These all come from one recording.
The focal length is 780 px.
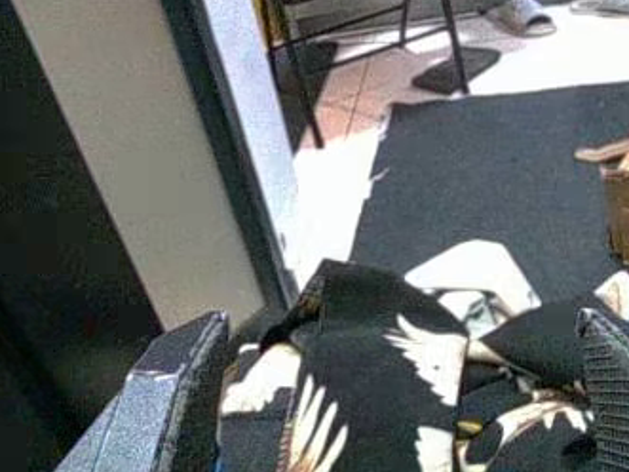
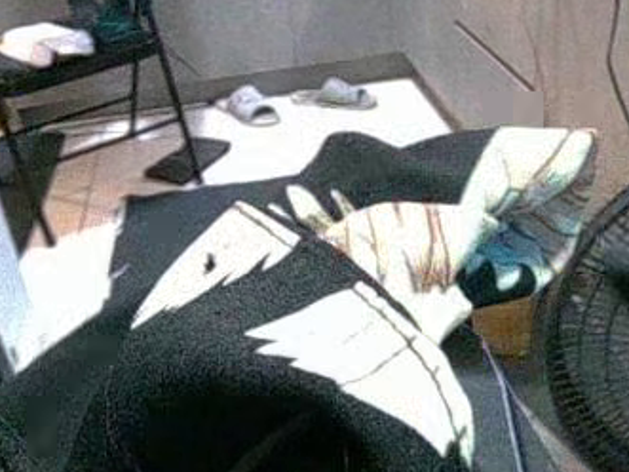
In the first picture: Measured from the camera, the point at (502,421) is 14.2 inches away.
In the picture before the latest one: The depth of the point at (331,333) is 16.0 inches.
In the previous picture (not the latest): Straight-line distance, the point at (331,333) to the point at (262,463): 2.9 inches.
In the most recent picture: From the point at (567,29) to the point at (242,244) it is 49.9 inches.
